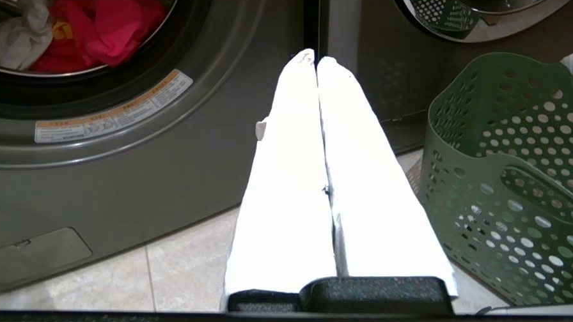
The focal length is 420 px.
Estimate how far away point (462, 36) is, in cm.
72.4
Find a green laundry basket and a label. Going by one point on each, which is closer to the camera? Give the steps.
Green laundry basket: pixel (556, 204), depth: about 50.9 cm
Label: pixel (85, 127), depth: about 62.5 cm
Compare the depths: 50.9 < 62.5
Closer to the camera: green laundry basket
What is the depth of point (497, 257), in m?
0.642
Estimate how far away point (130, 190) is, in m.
0.710
